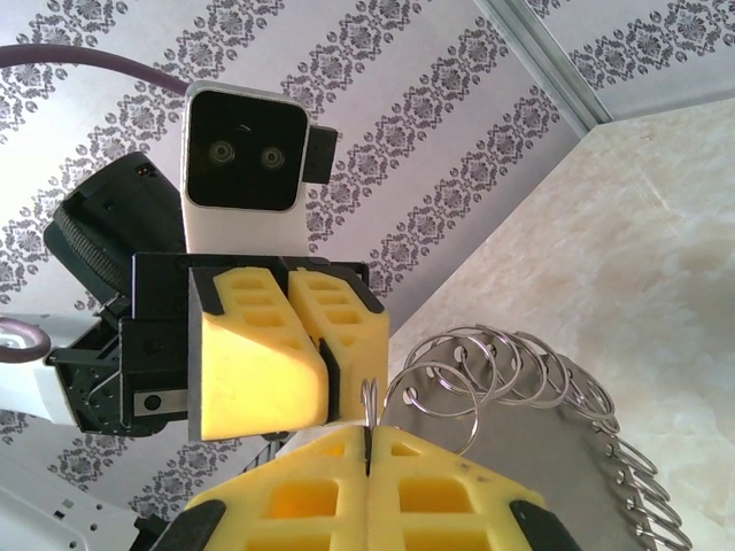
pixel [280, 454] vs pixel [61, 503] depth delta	30 cm
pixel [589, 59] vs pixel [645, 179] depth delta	16 cm
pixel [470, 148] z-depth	71 cm
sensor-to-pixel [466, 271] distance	66 cm
